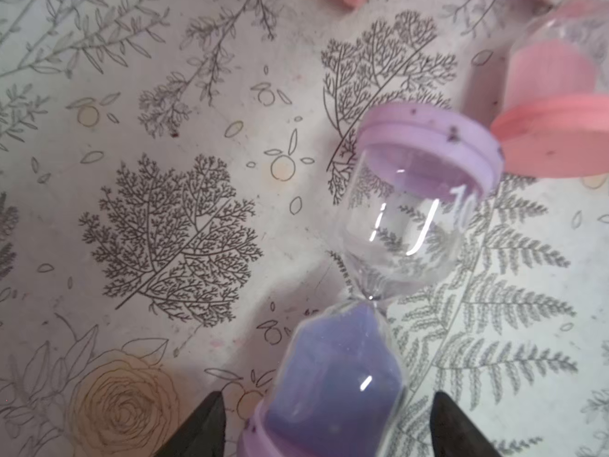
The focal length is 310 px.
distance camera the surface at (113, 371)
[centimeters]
11.2 cm

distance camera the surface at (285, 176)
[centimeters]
11.2 cm

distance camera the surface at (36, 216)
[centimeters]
11.5 cm

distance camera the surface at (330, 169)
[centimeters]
11.1 cm

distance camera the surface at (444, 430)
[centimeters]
8.0 cm

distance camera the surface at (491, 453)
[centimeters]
6.5 cm

